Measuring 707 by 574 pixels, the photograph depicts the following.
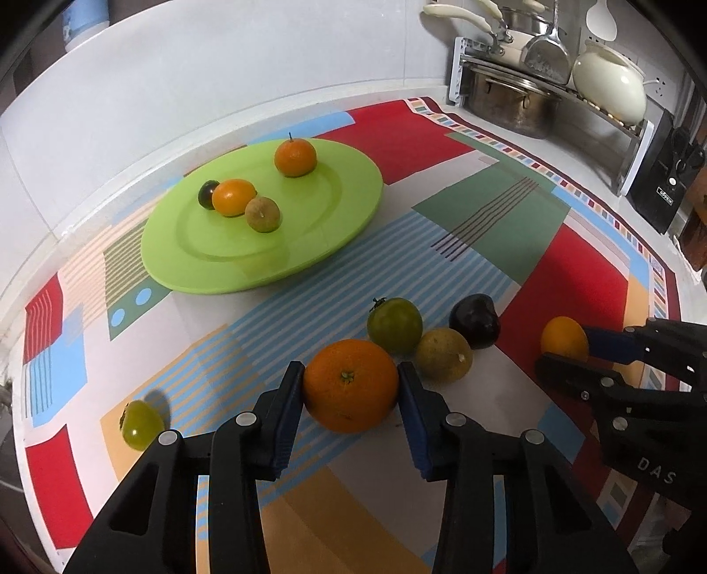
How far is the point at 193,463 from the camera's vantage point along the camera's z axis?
0.203 feet

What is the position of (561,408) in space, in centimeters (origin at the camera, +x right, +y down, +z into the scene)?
(12.3, 6.3, 11.3)

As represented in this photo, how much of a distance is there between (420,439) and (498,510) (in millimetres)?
79

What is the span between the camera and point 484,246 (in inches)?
7.31

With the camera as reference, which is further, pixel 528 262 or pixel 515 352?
pixel 528 262

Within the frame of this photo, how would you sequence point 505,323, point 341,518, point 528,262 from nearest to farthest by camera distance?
point 341,518 → point 505,323 → point 528,262

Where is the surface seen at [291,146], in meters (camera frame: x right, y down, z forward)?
(-0.054, -0.139, 0.215)

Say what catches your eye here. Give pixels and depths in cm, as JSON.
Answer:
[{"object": "green plate", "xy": [199, 265], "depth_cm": 16.6}, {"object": "yellow-brown fruit", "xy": [442, 354], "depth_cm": 11.5}, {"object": "dark plum", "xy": [475, 320], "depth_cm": 12.5}, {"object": "green tomato", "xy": [395, 325], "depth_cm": 12.6}, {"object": "small green fruit", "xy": [140, 425], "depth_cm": 9.6}, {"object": "steel pot", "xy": [509, 101], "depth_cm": 32.3}]

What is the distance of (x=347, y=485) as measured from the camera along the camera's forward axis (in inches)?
4.04

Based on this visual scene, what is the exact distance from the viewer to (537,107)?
0.307 metres

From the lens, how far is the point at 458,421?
74mm

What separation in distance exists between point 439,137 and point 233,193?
281 mm

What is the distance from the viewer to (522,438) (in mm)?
62

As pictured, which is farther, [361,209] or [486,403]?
[361,209]

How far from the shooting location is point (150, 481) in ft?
0.156

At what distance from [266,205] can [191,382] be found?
127 mm

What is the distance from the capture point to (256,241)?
0.187 meters

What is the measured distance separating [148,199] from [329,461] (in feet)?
1.014
